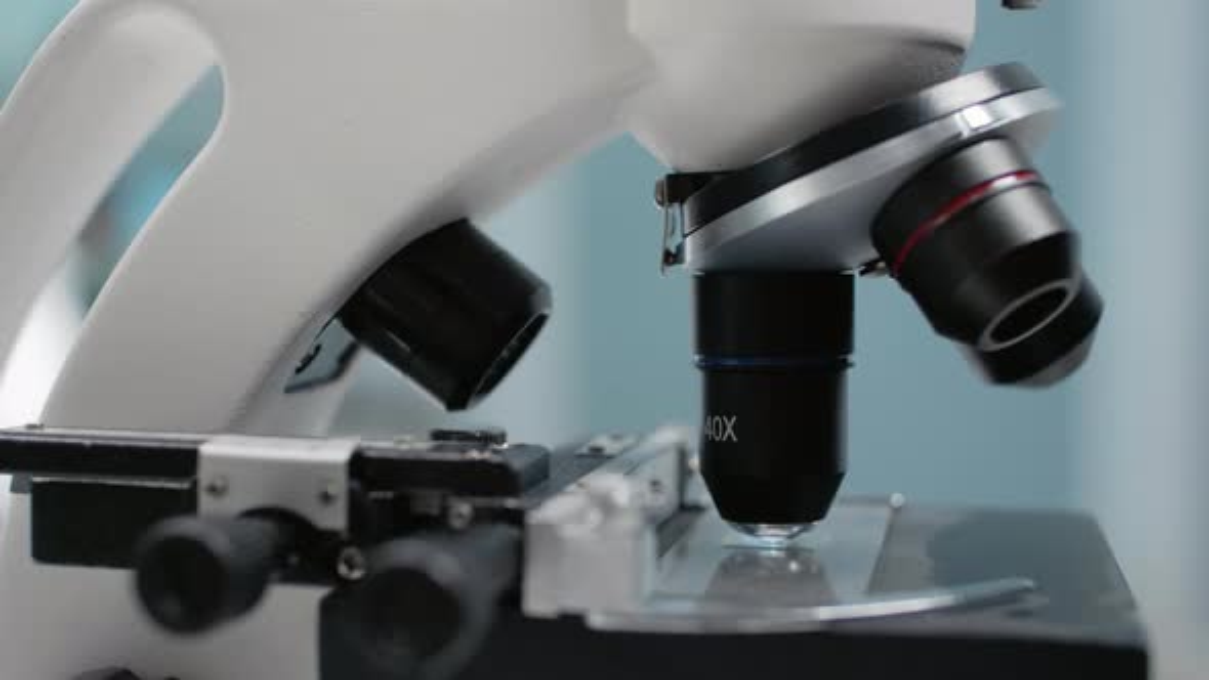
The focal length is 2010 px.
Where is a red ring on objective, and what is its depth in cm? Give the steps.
Location: (960, 207)
Edges: (890, 267), (1035, 171)
Span in pixels = sqrt((1035 - 890)**2 + (267 - 171)**2) = 174 px
Real span ~ 2.3 cm
Depth = focal length * real span / span in pixels = 2010 * 2.3 / 174 = 26.6 cm
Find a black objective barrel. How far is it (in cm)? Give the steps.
Location: (773, 392)
Edges: (773, 523), (775, 273)
Span in pixels = sqrt((775 - 773)**2 + (523 - 273)**2) = 250 px
Real span ~ 3.6 cm
Depth = focal length * real span / span in pixels = 2010 * 3.6 / 250 = 28.9 cm
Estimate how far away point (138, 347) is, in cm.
29.9
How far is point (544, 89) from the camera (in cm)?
28.4
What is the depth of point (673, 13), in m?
0.273
